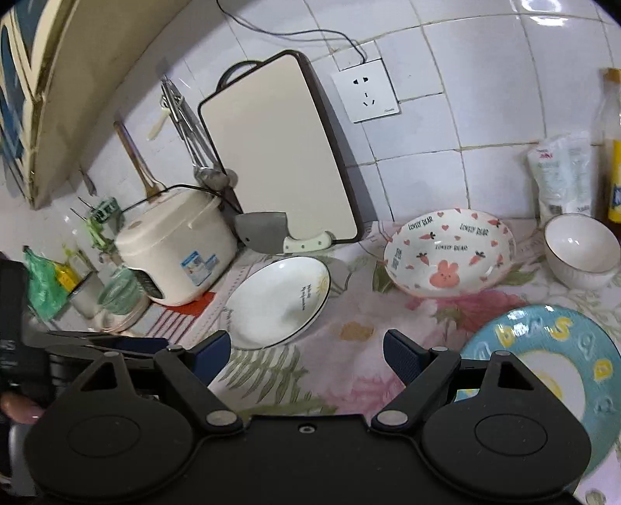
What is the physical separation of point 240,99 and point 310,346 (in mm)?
457

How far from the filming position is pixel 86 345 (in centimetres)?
15.3

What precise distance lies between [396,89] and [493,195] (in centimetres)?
23.8

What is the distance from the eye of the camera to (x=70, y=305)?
1.366 meters

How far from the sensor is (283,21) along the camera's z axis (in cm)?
34.8

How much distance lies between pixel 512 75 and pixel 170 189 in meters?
0.718

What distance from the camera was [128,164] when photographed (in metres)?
0.821

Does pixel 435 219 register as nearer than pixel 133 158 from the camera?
Yes

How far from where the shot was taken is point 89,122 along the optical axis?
707 millimetres

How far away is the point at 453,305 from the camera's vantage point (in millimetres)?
339

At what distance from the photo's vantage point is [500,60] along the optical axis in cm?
25.3

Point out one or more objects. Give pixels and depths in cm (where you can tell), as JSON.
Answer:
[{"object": "pouch", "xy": [560, 175]}, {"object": "pink rabbit-print plate", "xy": [446, 253], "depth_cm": 40.8}, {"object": "teal fried-egg plate", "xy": [543, 357], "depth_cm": 22.1}, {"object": "upright cutting board", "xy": [280, 152], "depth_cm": 50.7}, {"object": "cream rice cooker", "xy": [174, 248], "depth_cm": 55.2}, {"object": "cleaver", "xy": [268, 230], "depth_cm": 62.4}]

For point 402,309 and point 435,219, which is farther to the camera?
point 435,219

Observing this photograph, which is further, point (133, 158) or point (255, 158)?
point (133, 158)

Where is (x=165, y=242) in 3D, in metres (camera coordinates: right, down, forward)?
(-0.284, -0.056, 0.533)

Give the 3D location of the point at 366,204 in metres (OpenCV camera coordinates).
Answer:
(0.119, -0.130, 0.548)

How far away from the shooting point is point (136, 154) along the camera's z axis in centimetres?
74.9

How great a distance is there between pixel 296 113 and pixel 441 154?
0.827 feet
